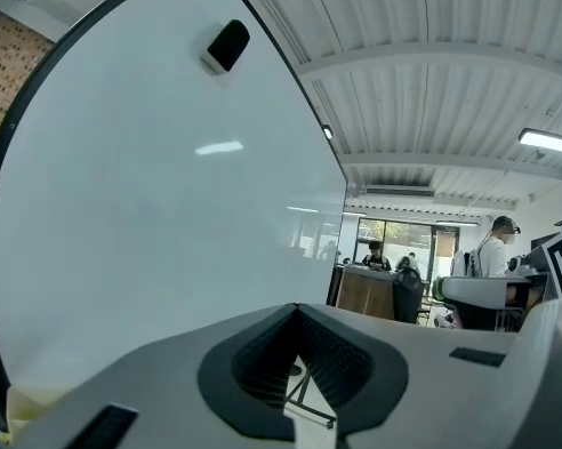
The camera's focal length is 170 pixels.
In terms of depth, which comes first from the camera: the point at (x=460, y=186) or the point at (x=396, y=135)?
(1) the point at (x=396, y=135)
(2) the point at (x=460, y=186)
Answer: 1
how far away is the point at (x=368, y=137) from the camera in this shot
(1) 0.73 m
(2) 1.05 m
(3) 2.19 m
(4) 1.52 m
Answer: 3
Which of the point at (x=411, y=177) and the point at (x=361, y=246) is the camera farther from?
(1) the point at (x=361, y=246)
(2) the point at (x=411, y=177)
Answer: 1
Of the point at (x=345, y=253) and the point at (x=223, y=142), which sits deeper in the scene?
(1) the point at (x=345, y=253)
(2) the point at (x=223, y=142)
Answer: 1
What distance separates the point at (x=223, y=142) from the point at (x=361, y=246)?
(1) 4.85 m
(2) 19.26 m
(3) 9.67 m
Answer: 1
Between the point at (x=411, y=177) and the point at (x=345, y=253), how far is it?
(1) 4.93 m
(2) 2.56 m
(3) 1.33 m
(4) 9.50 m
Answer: 2
